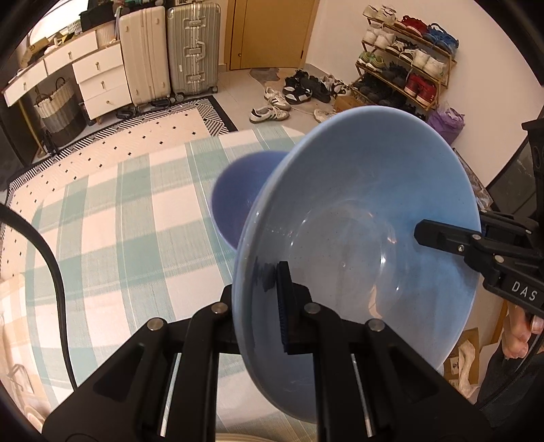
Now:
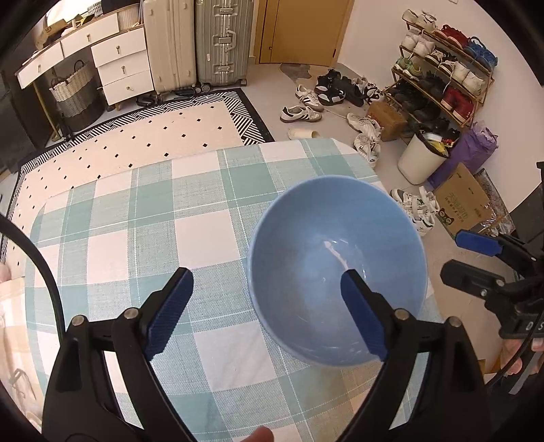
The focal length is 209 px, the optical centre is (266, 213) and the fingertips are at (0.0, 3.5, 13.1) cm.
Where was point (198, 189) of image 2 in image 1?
[170, 171]
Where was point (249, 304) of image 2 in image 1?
[209, 251]
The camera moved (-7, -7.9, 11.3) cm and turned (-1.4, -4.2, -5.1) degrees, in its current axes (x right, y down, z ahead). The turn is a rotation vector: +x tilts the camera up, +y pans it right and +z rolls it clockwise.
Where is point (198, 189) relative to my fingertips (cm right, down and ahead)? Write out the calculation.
Same point in image 1: (170, 171)
Lens distortion: too large to triangulate
Depth ≈ 35.5 cm
Right of the camera ≈ -12.0 cm
Down from the camera ≈ -4.2 cm
From the fingertips = (right, down, depth) − fingertips = (-12.0, -4.2, 35.5) − (0.0, 3.5, 13.1) = (-12.0, -7.7, 22.4) cm
Is that point where the fingertips would close? no
